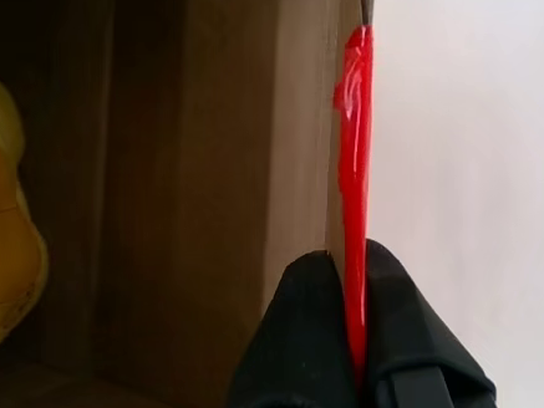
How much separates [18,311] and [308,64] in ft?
0.365

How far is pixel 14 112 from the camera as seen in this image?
6.37 inches

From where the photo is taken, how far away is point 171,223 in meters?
0.174

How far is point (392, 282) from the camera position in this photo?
6.8 centimetres

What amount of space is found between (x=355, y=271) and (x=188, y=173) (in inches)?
4.59

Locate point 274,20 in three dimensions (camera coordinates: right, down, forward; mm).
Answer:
(1, -60, 162)

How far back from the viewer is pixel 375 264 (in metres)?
0.072

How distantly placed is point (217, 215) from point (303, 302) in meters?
0.105

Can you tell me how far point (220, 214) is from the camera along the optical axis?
168mm

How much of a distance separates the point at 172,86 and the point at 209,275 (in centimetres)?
6.8

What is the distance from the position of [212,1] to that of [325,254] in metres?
0.124

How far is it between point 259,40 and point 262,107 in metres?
0.023

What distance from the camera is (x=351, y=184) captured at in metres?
0.067

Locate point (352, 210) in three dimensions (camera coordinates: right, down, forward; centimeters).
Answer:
(1.1, 0.1, 6.7)

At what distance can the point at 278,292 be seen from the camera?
0.070 metres

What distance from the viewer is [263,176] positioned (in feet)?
0.530

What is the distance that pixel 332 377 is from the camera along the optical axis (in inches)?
2.23

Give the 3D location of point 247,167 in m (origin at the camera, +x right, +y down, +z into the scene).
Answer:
(-0.008, -0.012, 0.165)
